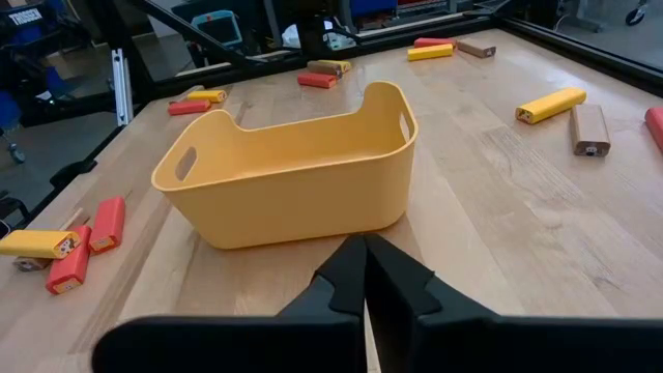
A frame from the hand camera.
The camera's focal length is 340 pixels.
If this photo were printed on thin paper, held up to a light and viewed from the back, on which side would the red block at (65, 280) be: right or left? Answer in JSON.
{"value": "right"}
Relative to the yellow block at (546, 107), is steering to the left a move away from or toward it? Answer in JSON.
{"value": "away from"}
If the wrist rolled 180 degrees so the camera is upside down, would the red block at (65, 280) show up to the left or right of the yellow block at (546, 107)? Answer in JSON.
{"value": "right"}
